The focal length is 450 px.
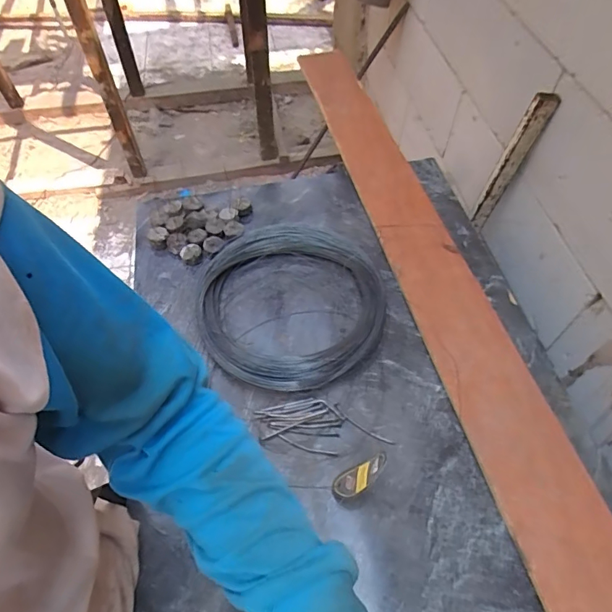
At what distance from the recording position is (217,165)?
1958 mm

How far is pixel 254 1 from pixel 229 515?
1.52 m

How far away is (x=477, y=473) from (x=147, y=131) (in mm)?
1978

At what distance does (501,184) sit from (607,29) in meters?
0.28

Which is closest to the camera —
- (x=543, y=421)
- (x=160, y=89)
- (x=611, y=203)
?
(x=543, y=421)

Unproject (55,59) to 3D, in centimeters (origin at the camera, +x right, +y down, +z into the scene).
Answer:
(-129.9, -127.6, 229.4)

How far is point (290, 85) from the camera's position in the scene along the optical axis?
2.15 meters

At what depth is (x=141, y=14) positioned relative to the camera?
2.38 meters

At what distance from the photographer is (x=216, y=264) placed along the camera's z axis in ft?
2.46

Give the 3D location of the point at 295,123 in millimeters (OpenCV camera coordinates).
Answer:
(-53, -876, 2161)

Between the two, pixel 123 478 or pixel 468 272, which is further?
pixel 468 272

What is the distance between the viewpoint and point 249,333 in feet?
2.30

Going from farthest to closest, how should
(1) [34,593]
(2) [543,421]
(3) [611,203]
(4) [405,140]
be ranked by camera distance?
(4) [405,140]
(3) [611,203]
(2) [543,421]
(1) [34,593]

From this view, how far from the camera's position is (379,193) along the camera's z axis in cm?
86.8

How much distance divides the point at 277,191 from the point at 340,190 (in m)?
0.12

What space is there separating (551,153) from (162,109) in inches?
71.05

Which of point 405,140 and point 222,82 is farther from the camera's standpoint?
point 222,82

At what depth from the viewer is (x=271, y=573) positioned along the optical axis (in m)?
0.29

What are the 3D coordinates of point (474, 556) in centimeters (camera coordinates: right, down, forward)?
(19.7, 29.3, 53.0)

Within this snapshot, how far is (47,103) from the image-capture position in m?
2.09

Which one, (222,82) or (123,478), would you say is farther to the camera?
(222,82)

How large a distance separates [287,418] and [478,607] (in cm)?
30.6

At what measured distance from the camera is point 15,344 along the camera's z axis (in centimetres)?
22.9
